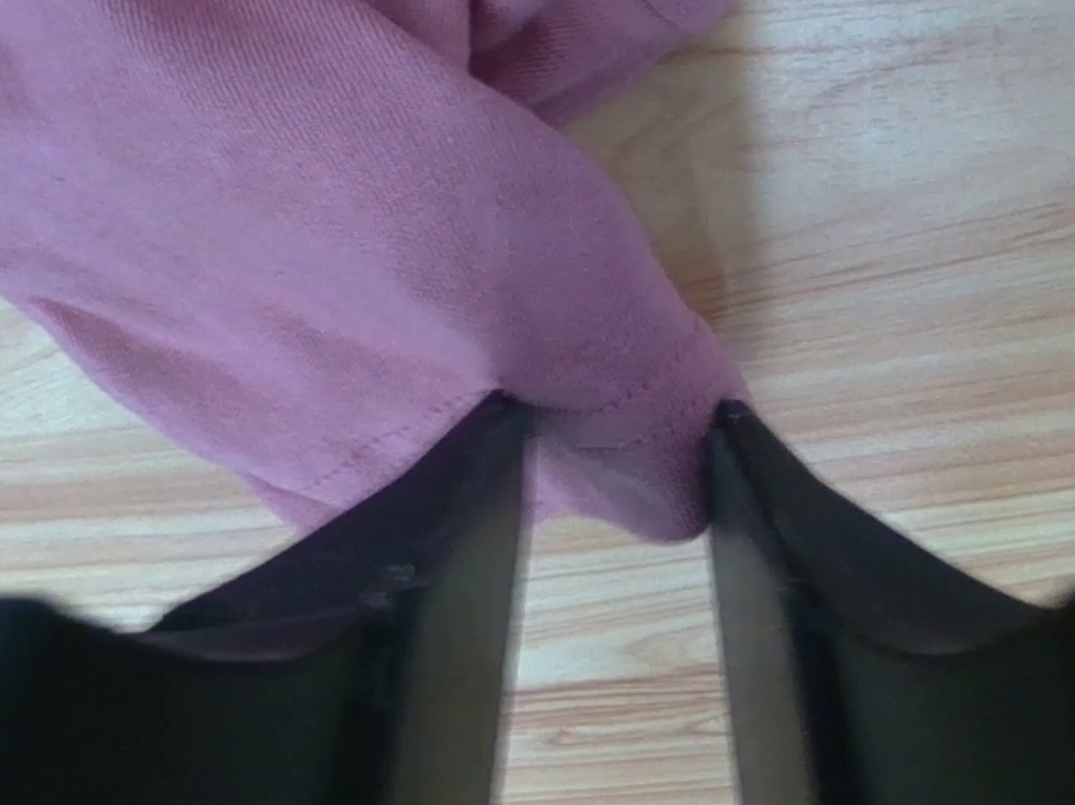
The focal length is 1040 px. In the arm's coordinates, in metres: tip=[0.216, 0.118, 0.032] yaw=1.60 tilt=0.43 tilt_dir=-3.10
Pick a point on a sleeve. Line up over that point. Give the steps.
Sleeve: pixel (627, 423)
Where the gripper would land: (610, 418)
Offset right in the image ≈ 0.003 m
Offset up in the image ≈ 0.004 m
Image right, in the arm's axes = (cos(yaw), sin(yaw)) = (cos(1.60), sin(1.60)) = (-0.029, 1.000)
Image up, in the arm's axes = (-sin(yaw), cos(yaw)) = (-1.000, -0.029)
Move = offset right × image right + offset up × image up = 0.003 × (-0.029, 1.000) + 0.004 × (-1.000, -0.029) = (-0.004, 0.003) m
Target = tip + move = (0.216, 0.118) + (-0.004, 0.003) = (0.212, 0.121) m
Length of the move = √((-0.004)² + 0.003²) = 0.005 m
Lined up already (within 0.02 m)? 0.005 < 0.02, so yes
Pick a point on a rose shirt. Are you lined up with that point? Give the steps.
Rose shirt: pixel (250, 131)
Where the gripper would land: (610, 418)
Offset right in the image ≈ -0.042 m
Offset up in the image ≈ 0.045 m
Image right, in the arm's axes = (cos(yaw), sin(yaw)) = (cos(1.60), sin(1.60)) = (-0.029, 1.000)
Image up, in the arm's axes = (-sin(yaw), cos(yaw)) = (-1.000, -0.029)
Move = offset right × image right + offset up × image up = -0.042 × (-0.029, 1.000) + 0.045 × (-1.000, -0.029) = (-0.044, -0.043) m
Target = tip + move = (0.216, 0.118) + (-0.044, -0.043) = (0.172, 0.075) m
Length of the move = √((-0.044)² + (-0.043)²) = 0.062 m
Lined up (within 0.02 m)? 0.062 ≥ 0.02, so no
